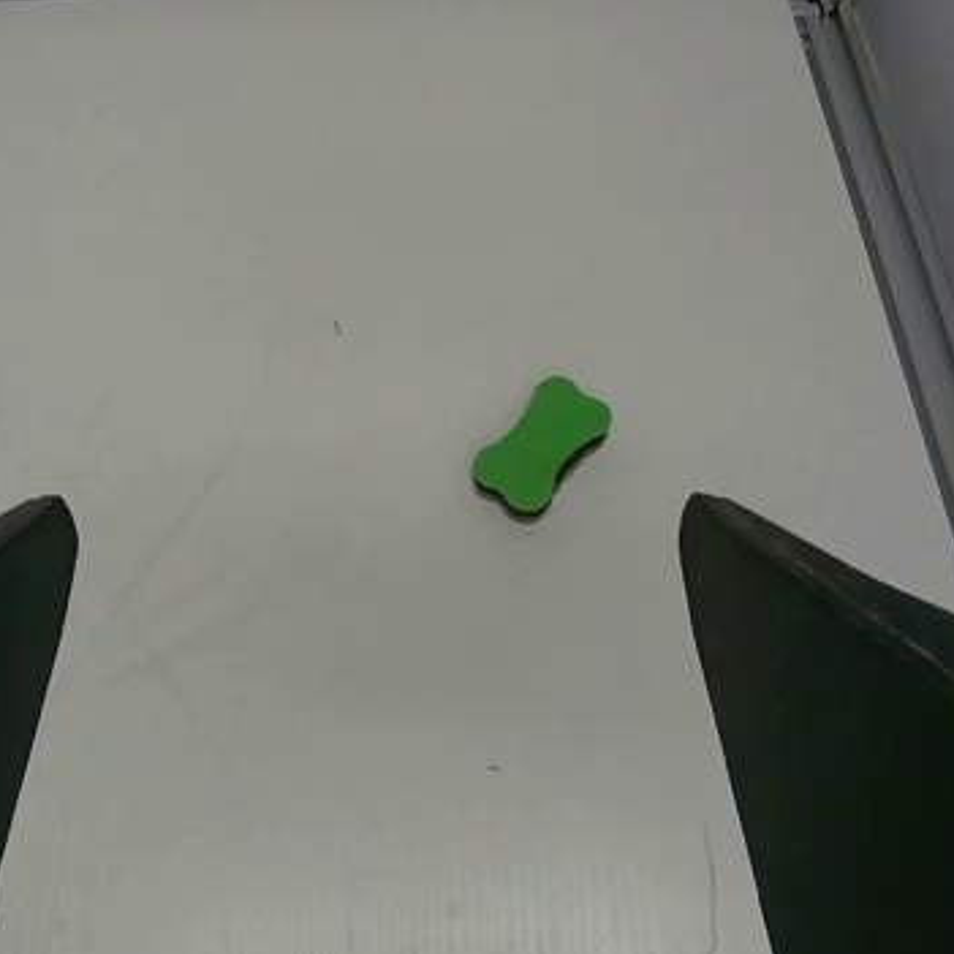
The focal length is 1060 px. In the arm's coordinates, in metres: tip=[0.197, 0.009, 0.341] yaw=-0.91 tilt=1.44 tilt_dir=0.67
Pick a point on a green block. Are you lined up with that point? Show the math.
Green block: at (520, 468)
Spot straight below the gripper: (426, 868)
Error right in the picture: about 0.049 m
Error up in the picture: about 0.174 m
Picture right, in the arm's axes = (cos(yaw), sin(yaw)) = (cos(-0.91), sin(-0.91)) = (0.614, -0.790)
Picture up, in the arm's axes = (-sin(yaw), cos(yaw)) = (0.790, 0.614)
Move = error right * picture right + error up * picture up = 0.049 * (0.614, -0.790) + 0.174 * (0.790, 0.614) = (0.168, 0.068) m
Goal = tip + move = (0.197, 0.009) + (0.168, 0.068) = (0.365, 0.077) m
Distance to move = sqrt(0.168^2 + 0.068^2) = 0.181 m
Lined up (within 0.02 m)? 0.181 >= 0.02, so no
